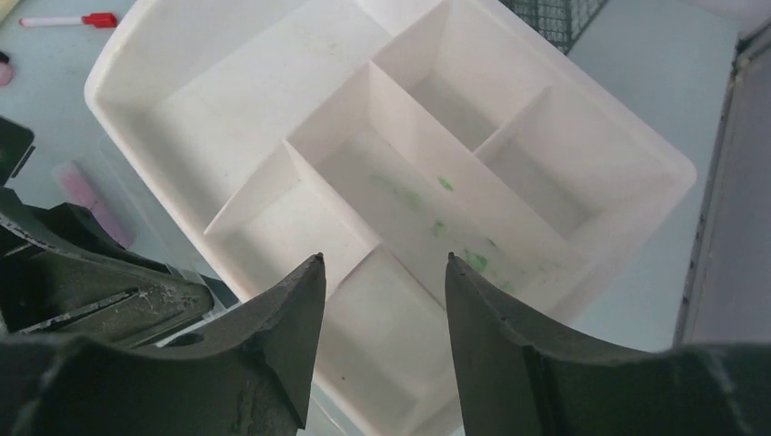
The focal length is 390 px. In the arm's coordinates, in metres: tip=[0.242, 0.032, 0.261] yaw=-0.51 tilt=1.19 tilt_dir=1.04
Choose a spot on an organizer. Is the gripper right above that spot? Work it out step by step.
Organizer: at (408, 109)
Where the gripper would land: (375, 311)
Gap right in the image ≈ 0.011 m
Gap up in the image ≈ 0.074 m
Image right, in the arm's axes = (cos(yaw), sin(yaw)) = (cos(-0.51), sin(-0.51)) = (0.873, -0.488)
Image up, in the arm's axes = (-sin(yaw), cos(yaw)) = (0.488, 0.873)
Move = gap right × image right + gap up × image up = 0.011 × (0.873, -0.488) + 0.074 × (0.488, 0.873) = (0.046, 0.059) m
Target = tip + move = (0.242, 0.032) + (0.046, 0.059) = (0.288, 0.091) m
Length of the move = √(0.046² + 0.059²) = 0.075 m
Lined up (within 0.02 m)? 0.075 ≥ 0.02, so no
